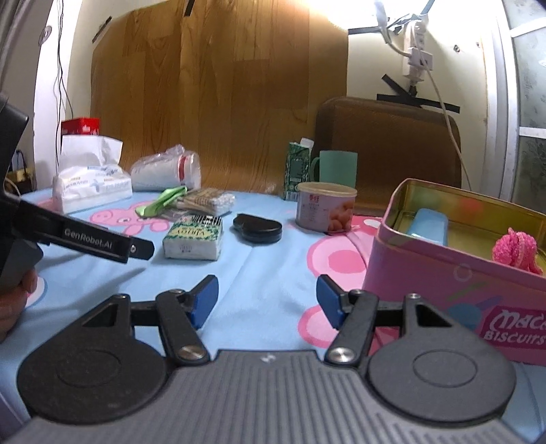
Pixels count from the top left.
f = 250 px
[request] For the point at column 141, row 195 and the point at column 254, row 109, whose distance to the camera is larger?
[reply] I think the point at column 254, row 109.
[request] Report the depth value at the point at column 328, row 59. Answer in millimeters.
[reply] Estimated at 473 millimeters.
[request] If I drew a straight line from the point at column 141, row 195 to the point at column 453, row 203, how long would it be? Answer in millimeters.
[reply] Straight line: 587 millimeters.
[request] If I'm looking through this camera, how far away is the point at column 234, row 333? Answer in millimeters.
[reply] Close to 154 millimeters.
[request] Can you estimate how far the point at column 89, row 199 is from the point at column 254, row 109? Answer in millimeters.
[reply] 402 millimeters or so.
